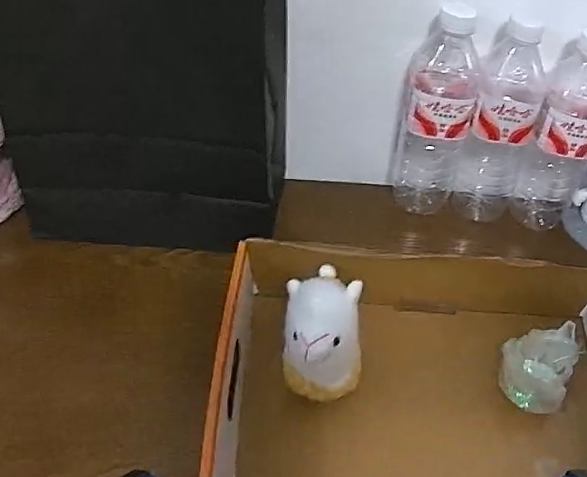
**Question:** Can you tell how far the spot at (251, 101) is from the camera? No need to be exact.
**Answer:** roughly 18 inches

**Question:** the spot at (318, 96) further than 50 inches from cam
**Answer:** no

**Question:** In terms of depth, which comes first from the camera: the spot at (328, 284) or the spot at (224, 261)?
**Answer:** the spot at (328, 284)

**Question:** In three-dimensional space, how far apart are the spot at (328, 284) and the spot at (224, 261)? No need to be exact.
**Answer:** roughly 8 inches

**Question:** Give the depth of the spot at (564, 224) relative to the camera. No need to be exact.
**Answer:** roughly 24 inches

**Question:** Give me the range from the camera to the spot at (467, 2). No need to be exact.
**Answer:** roughly 20 inches

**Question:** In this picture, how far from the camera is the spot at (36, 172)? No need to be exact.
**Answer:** roughly 22 inches

